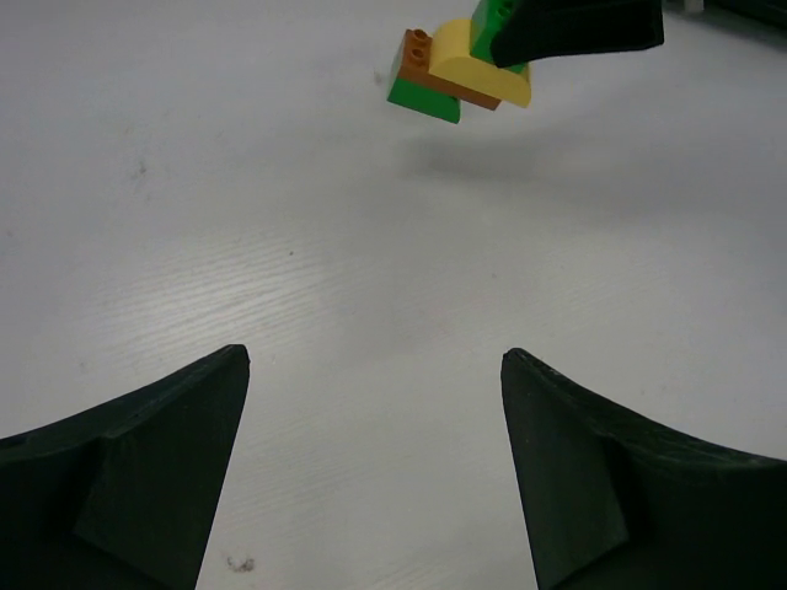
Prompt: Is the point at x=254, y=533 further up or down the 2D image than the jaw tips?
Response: Down.

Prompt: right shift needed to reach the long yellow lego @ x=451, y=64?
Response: Yes.

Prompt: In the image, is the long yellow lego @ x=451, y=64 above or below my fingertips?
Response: Above.

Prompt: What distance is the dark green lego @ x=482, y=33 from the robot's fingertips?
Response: Around 7.4 inches.

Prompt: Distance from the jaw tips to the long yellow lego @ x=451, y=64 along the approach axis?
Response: Around 7.2 inches.

